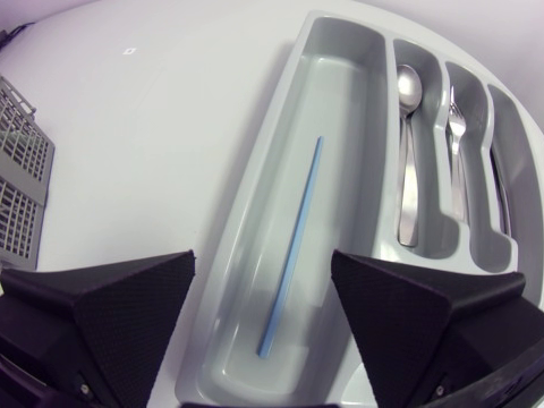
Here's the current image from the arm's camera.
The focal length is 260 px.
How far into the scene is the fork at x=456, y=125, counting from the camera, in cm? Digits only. 20.7
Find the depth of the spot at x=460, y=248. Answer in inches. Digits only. 5.3
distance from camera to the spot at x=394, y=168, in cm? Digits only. 15.2
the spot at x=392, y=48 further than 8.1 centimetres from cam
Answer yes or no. yes
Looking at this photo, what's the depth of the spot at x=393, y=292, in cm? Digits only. 6.4
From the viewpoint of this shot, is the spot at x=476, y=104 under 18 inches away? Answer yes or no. yes
